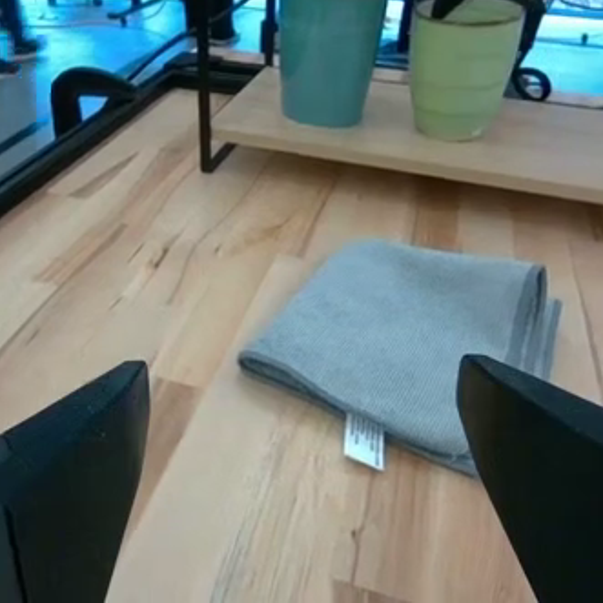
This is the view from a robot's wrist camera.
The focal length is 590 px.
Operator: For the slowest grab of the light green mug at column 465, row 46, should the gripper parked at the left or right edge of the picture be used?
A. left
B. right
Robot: A.
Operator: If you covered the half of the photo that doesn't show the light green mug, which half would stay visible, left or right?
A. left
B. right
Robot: B.
